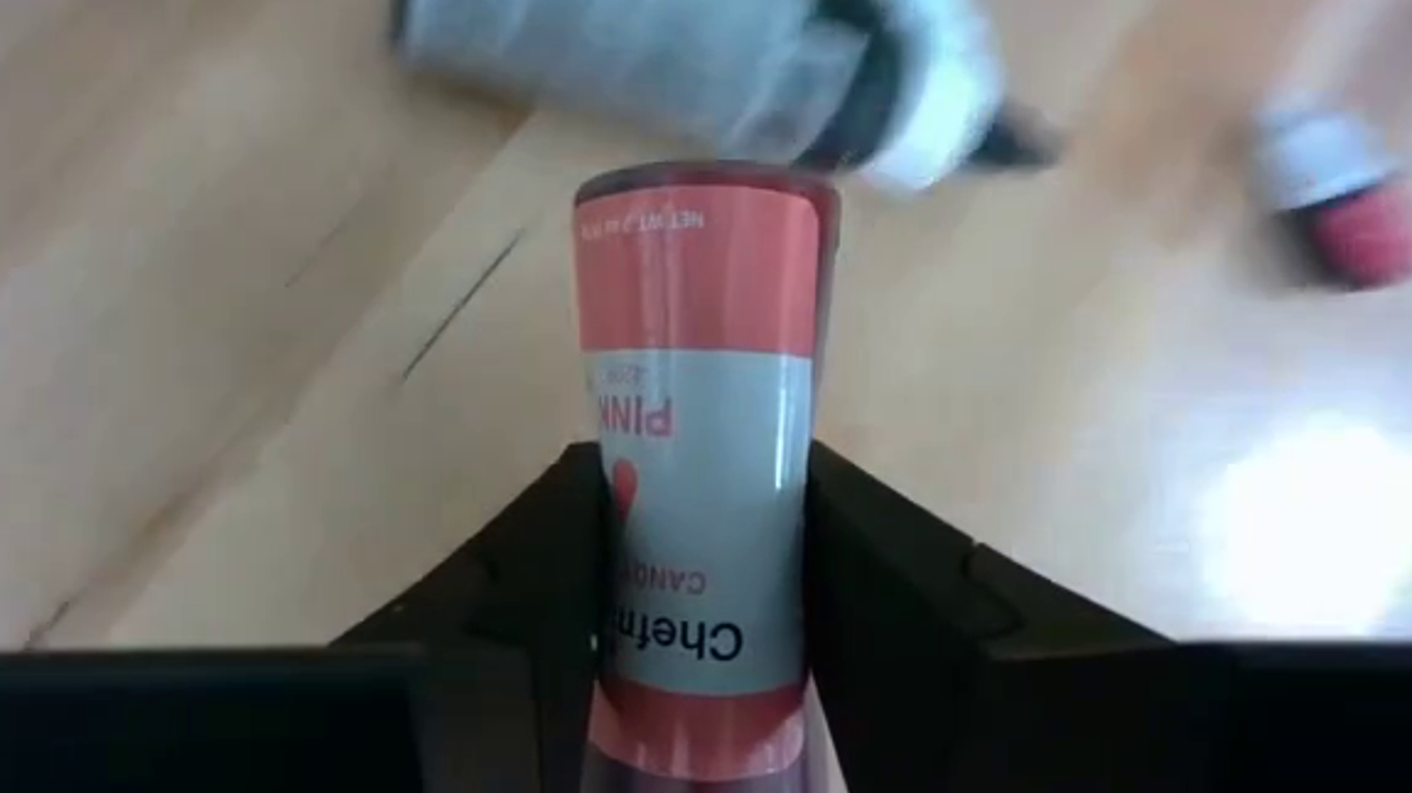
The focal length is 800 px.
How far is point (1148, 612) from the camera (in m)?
0.173
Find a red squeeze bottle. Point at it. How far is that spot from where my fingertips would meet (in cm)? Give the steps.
Where the fingertips would meet: at (711, 489), depth ≈ 10.9 cm
Red squeeze bottle: at (1329, 182), depth ≈ 17.9 cm
Ahead = object depth - fingertip depth = 17.9 - 10.9 = 7.0 cm
Right of the fingertips ≈ 14.7 cm
Down from the fingertips ≈ -5.7 cm
Total distance = sqrt(ahead^2 + right^2 + down^2) = sqrt(7.0^2 + 14.7^2 + (-5.7)^2) = 17.3 cm
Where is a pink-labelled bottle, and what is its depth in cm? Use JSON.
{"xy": [701, 234], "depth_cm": 8.7}
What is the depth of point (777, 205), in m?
0.088
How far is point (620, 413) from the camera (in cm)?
9.1
